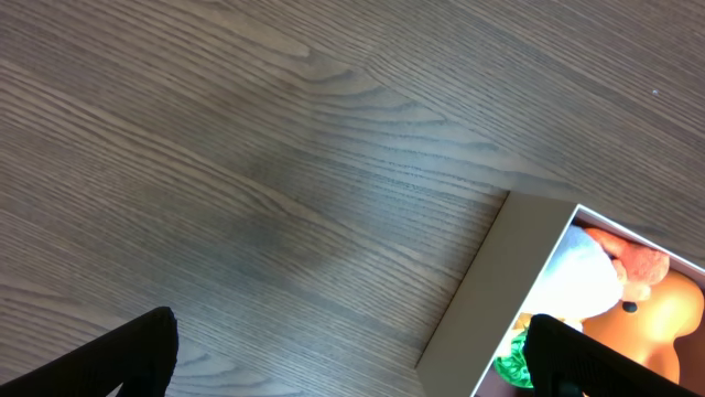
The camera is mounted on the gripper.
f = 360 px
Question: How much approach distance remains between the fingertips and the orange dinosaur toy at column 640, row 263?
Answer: approximately 13.9 centimetres

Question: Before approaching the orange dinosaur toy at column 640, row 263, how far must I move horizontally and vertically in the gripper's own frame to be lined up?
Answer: 20.7 centimetres right, then 8.1 centimetres down

